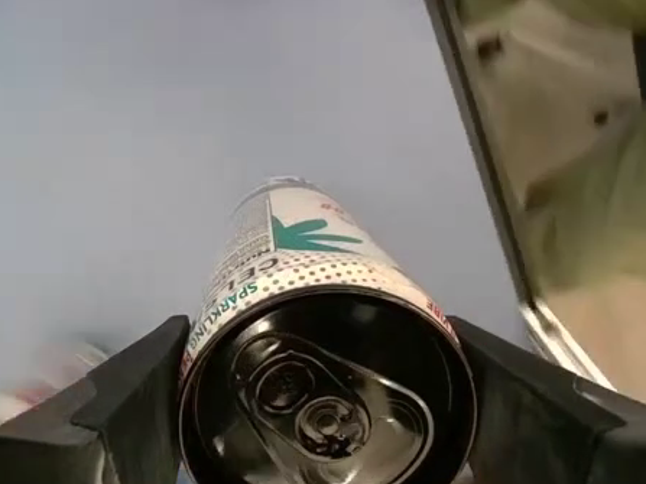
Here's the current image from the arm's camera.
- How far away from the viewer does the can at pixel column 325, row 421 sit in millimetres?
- 83 mm
